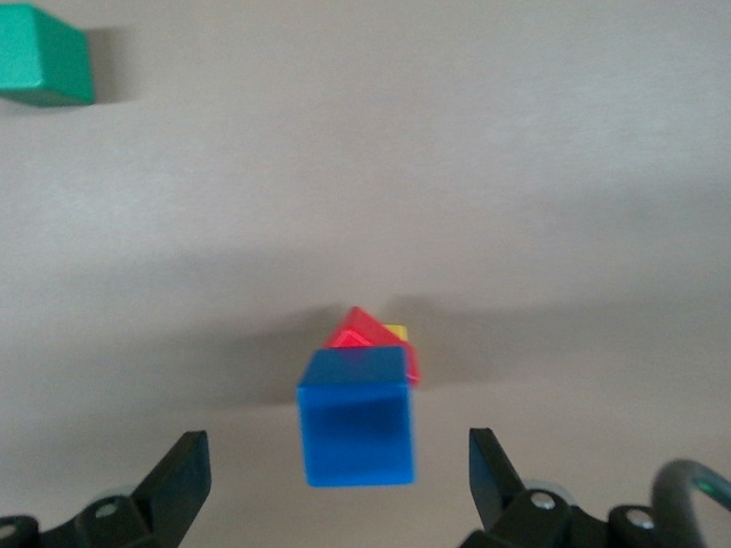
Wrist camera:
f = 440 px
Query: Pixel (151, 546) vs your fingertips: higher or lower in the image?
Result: lower
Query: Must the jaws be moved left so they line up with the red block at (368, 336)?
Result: no
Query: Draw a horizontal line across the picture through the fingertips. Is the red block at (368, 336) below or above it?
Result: above
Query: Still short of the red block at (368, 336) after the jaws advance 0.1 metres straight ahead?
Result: no
